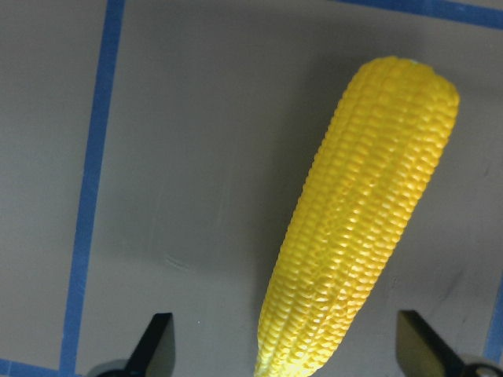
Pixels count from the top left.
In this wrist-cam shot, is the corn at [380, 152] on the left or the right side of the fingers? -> right
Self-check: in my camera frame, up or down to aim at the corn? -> up
